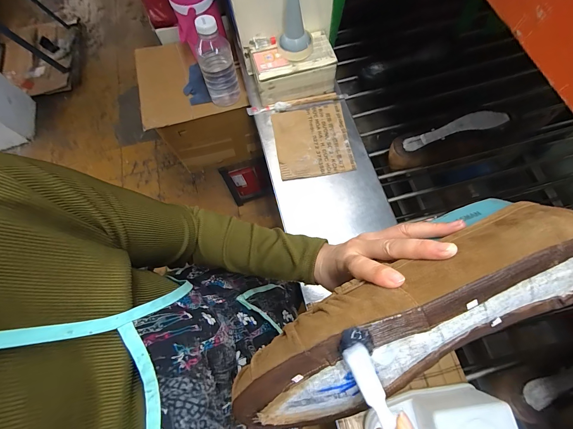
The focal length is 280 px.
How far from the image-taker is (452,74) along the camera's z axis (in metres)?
0.783

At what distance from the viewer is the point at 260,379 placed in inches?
7.56

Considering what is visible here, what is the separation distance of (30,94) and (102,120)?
1.477ft

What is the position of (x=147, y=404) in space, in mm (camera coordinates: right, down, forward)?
(-97, 133, 193)

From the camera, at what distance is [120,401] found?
17.8 cm

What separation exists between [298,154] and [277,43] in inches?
11.03

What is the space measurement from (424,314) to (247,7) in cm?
79.8

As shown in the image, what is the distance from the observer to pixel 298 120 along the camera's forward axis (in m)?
0.701

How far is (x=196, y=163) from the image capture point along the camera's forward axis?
106.0 cm

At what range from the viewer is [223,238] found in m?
0.367

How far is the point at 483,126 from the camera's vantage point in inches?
25.14

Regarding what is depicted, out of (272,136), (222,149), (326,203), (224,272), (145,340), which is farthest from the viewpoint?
(222,149)

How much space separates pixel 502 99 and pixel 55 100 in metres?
2.437

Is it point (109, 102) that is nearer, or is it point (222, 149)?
point (222, 149)

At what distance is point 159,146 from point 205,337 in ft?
5.676

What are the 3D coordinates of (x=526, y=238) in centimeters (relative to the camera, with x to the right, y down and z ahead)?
(15.8, 1.6, 18.1)

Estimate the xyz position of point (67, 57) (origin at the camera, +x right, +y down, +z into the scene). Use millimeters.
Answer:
(-1558, -1121, 1964)

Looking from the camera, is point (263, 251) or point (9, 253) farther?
point (263, 251)

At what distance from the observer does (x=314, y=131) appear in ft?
2.239

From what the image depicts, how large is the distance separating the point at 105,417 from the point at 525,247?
28.4 centimetres

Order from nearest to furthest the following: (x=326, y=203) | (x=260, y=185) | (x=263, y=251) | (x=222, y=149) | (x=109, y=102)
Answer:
(x=263, y=251)
(x=326, y=203)
(x=222, y=149)
(x=260, y=185)
(x=109, y=102)

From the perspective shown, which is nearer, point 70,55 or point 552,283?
point 552,283

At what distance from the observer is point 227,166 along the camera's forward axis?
1.130 metres
